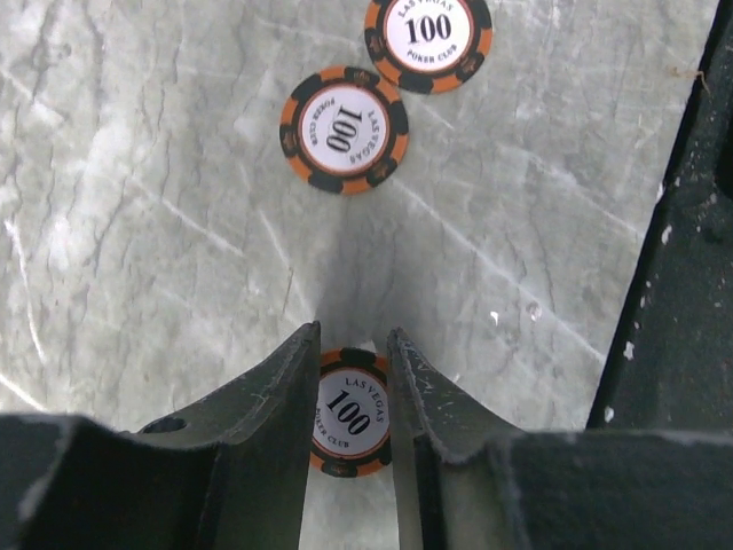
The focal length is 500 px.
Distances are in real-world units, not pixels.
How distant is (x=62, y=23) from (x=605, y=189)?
0.18m

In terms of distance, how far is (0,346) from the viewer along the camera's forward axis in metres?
0.16

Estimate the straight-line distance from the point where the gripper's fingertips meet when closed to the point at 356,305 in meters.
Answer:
0.01

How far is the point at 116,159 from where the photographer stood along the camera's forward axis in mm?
157

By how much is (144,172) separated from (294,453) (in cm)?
10.3

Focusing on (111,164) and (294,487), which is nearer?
(294,487)

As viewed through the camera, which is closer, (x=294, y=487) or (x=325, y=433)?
(x=294, y=487)

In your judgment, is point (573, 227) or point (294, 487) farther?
point (573, 227)

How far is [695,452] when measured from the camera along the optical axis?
3.3 centimetres

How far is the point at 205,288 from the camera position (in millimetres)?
156

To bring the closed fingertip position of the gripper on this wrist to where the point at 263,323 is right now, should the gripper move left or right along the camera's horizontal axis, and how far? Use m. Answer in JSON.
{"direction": "left", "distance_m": 0.028}

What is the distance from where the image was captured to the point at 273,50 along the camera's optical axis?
0.16m

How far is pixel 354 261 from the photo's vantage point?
6.12 inches

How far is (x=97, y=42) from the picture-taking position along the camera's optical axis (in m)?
0.16

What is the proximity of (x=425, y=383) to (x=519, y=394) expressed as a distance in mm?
69

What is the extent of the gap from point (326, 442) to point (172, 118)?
0.11 m

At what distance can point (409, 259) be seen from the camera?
155 millimetres

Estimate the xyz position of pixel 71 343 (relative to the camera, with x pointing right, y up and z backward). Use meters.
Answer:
(-0.093, -0.022, -0.156)

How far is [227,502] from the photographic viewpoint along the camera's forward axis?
0.189ft

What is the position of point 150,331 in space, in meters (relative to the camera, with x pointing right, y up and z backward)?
(-0.068, -0.018, -0.156)

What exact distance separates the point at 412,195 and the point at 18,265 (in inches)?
4.99

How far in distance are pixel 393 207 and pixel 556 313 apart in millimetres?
61

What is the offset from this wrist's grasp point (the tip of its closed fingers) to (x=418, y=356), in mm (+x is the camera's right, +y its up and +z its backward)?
(16, -1, 33)

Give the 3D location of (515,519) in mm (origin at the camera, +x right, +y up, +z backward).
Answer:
(10, -16, -32)

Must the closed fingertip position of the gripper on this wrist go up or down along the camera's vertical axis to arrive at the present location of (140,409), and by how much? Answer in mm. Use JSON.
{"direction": "down", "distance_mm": 24}
